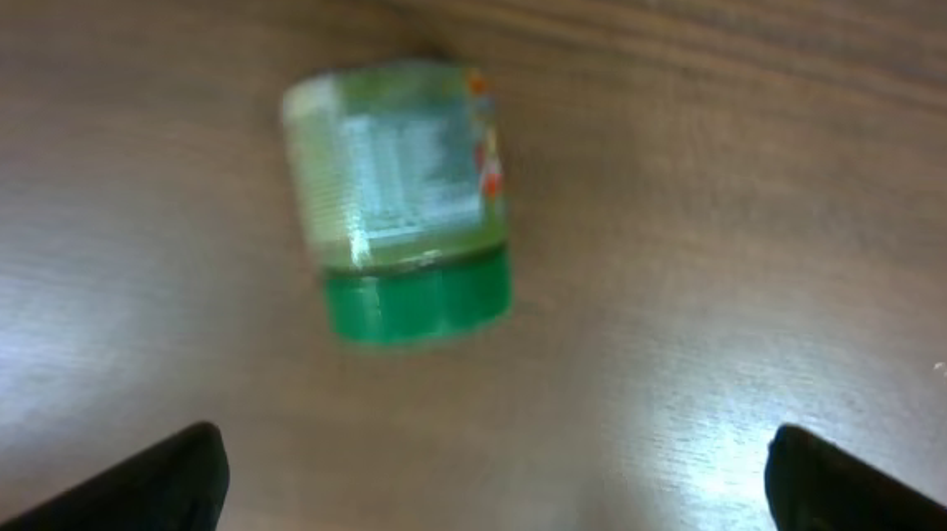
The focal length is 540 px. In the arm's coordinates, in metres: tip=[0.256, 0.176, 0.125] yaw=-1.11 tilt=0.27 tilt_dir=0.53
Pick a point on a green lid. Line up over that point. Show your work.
Green lid: at (426, 303)
Going straight down, the gripper lands at: (496, 327)
Gap right in the picture ≈ -0.021 m
Gap up in the picture ≈ 0.009 m
Picture right, in the arm's axes = (cos(yaw), sin(yaw)) = (cos(-1.11), sin(-1.11)) = (0.445, -0.896)
Picture up, in the arm's axes = (-sin(yaw), cos(yaw)) = (0.896, 0.445)
Move = gap right × picture right + gap up × picture up = -0.021 × (0.445, -0.896) + 0.009 × (0.896, 0.445) = (-0.001, 0.023) m
New position = tip + move = (0.256, 0.176) + (-0.001, 0.023) = (0.255, 0.199) m
Distance to move = √((-0.001)² + 0.023²) = 0.023 m
Lined up before the move (within 0.02 m)? 0.023 ≥ 0.02, so no
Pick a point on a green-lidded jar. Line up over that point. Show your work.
Green-lidded jar: at (389, 126)
Going straight down, the gripper lands at: (496, 327)
Gap right in the picture ≈ -0.031 m
Gap up in the picture ≈ 0.062 m
Picture right, in the arm's axes = (cos(yaw), sin(yaw)) = (cos(-1.11), sin(-1.11)) = (0.445, -0.896)
Picture up, in the arm's axes = (-sin(yaw), cos(yaw)) = (0.896, 0.445)
Move = gap right × picture right + gap up × picture up = -0.031 × (0.445, -0.896) + 0.062 × (0.896, 0.445) = (0.042, 0.055) m
New position = tip + move = (0.256, 0.176) + (0.042, 0.055) = (0.298, 0.231) m
Distance to move = √(0.042² + 0.055²) = 0.069 m
Lined up before the move (within 0.02 m)? 0.069 ≥ 0.02, so no
